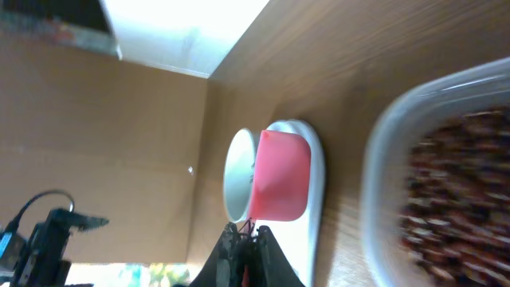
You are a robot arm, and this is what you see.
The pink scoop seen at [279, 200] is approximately 2.6 centimeters in width.
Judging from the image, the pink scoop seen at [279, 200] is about 4.0 centimeters long.
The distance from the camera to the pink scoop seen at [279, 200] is 11.4 centimeters.
